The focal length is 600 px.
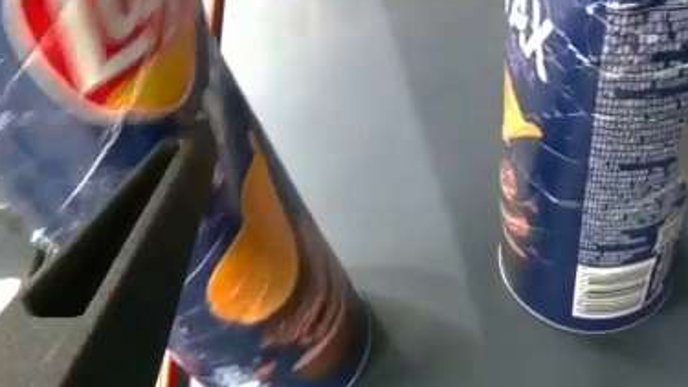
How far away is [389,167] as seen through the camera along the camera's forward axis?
0.302 m

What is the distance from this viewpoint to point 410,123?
32.0 cm

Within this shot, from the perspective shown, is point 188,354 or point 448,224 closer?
point 188,354

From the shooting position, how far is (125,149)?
12.5 cm

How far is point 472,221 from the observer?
269 mm

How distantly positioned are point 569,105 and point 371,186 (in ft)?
0.523

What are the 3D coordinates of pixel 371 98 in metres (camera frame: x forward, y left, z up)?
(0.341, -0.016, 0.055)

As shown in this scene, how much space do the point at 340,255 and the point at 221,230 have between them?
0.125m

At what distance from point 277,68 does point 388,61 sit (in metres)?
0.070

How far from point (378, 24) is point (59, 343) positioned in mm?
342

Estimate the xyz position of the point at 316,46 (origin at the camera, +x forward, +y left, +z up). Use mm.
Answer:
(385, 18, 95)

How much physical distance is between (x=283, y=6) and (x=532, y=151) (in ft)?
0.985

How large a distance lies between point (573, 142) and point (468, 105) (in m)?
0.171

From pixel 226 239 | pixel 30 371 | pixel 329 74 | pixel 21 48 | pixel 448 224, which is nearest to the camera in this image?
pixel 30 371

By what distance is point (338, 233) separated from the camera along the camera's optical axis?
0.281 metres

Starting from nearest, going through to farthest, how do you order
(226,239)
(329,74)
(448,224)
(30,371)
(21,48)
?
(30,371), (21,48), (226,239), (448,224), (329,74)

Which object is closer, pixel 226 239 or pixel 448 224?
pixel 226 239

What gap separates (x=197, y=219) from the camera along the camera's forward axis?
0.118 m

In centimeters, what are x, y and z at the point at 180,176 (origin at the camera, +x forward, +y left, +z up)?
(11.2, 3.0, 0.3)

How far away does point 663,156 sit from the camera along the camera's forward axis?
14.6 cm

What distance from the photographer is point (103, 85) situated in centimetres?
11.8

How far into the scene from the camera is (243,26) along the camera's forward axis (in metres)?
0.417

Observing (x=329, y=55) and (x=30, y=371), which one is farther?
(x=329, y=55)
